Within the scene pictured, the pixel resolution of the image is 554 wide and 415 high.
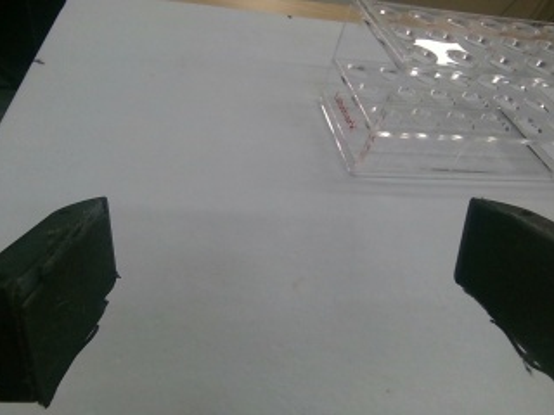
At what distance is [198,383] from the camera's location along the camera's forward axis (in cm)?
13.3

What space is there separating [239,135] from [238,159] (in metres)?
0.022

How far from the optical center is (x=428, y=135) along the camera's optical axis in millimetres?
217

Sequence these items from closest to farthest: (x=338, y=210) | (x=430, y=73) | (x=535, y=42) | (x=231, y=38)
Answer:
(x=430, y=73)
(x=338, y=210)
(x=535, y=42)
(x=231, y=38)

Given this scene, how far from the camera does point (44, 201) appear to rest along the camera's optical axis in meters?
0.168

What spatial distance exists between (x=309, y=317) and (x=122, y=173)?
4.64 inches

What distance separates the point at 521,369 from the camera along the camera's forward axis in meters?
0.168

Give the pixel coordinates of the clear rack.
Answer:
(459, 111)

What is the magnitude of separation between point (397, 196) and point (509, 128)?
0.247ft

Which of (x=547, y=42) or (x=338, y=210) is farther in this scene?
(x=547, y=42)

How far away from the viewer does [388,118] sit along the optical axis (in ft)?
0.675

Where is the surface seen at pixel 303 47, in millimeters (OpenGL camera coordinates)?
(23, 140, -330)

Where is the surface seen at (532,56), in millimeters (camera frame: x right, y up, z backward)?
(140, 84, -218)

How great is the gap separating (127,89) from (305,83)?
13.1 cm

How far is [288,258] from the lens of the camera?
0.178m

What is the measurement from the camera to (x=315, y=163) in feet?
0.752

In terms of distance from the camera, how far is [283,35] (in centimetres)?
33.7

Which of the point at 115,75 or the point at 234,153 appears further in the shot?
the point at 115,75
